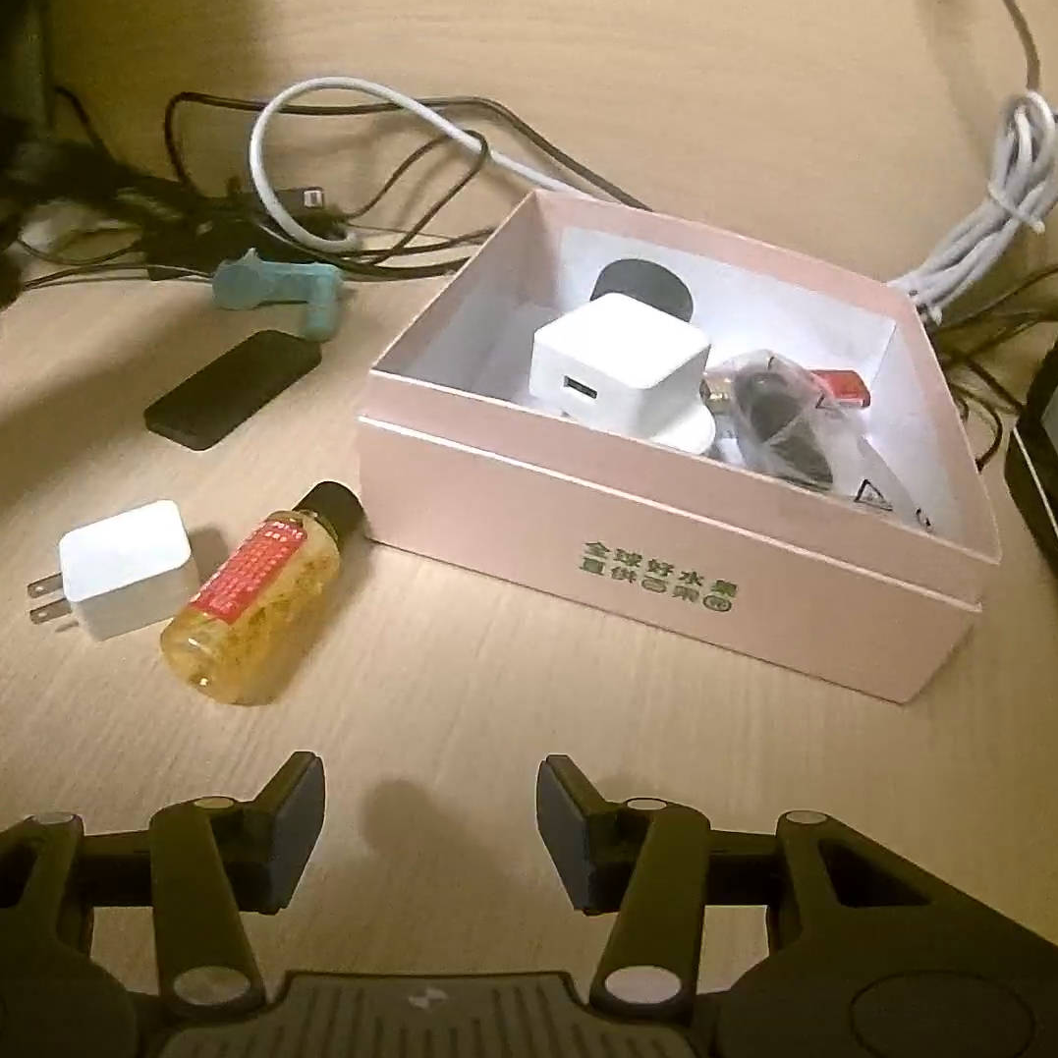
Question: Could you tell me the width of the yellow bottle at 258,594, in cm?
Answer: 2.7 centimeters or so.

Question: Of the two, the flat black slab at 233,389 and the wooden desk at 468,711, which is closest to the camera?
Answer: The wooden desk.

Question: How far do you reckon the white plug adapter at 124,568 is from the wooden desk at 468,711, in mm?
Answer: Estimated: 114 millimeters.

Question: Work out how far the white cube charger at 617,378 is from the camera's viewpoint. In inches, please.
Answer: Depth: 8.4 inches.

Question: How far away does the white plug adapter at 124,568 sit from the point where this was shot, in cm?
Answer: The white plug adapter at 124,568 sits about 21.2 centimeters away.

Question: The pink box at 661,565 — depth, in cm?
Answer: The depth is 20.9 centimeters.

